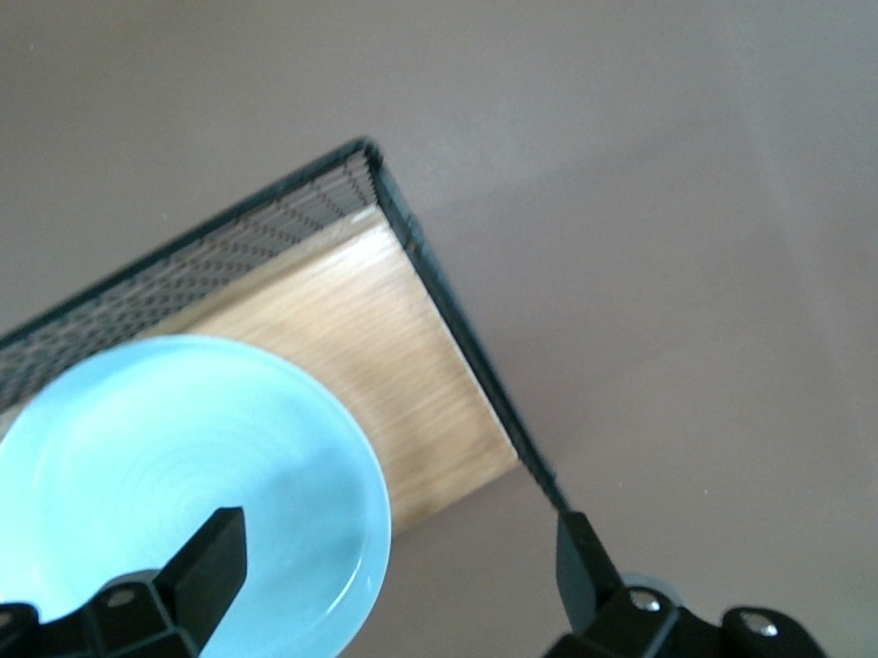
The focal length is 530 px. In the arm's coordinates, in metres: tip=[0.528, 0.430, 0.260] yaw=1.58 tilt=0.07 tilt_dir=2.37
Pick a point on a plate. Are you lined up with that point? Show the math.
Plate: at (166, 431)
Spot straight below the gripper: (409, 433)
Error right in the picture ≈ -0.117 m
Error up in the picture ≈ 0.007 m
Picture right, in the arm's axes = (cos(yaw), sin(yaw)) = (cos(1.58), sin(1.58)) = (-0.009, 1.000)
Picture up, in the arm's axes = (-sin(yaw), cos(yaw)) = (-1.000, -0.009)
Move = error right × picture right + error up × picture up = -0.117 × (-0.009, 1.000) + 0.007 × (-1.000, -0.009) = (-0.006, -0.117) m
Goal = tip + move = (0.528, 0.430) + (-0.006, -0.117) = (0.522, 0.313) m
Length of the move = √((-0.006)² + (-0.117)²) = 0.117 m
Lined up (within 0.02 m)? 0.117 ≥ 0.02, so no
